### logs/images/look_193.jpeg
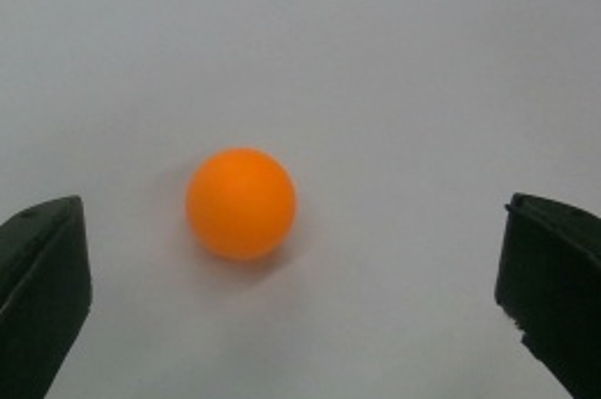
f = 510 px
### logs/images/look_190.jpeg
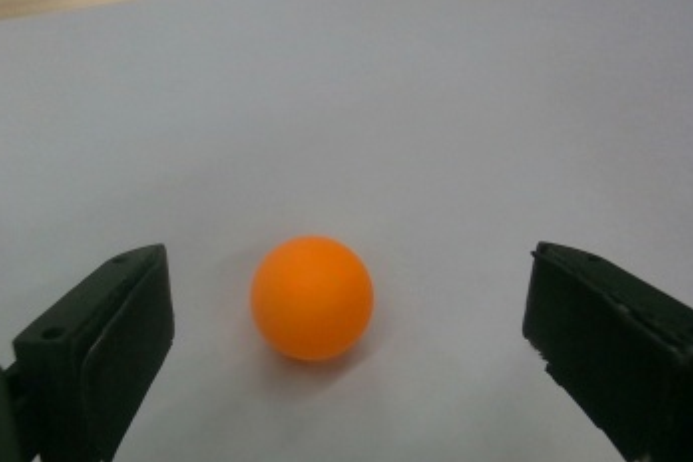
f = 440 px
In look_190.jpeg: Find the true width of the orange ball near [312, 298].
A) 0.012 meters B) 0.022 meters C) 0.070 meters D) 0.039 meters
D
